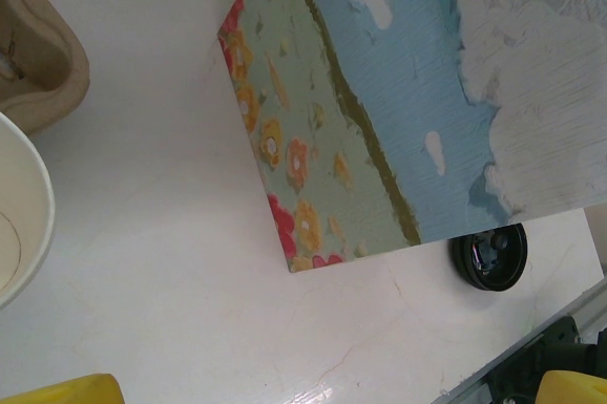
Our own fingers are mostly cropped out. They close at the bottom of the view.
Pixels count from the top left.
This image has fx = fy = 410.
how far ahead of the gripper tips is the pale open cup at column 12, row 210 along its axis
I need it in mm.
125
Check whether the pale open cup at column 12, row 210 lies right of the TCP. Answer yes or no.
No
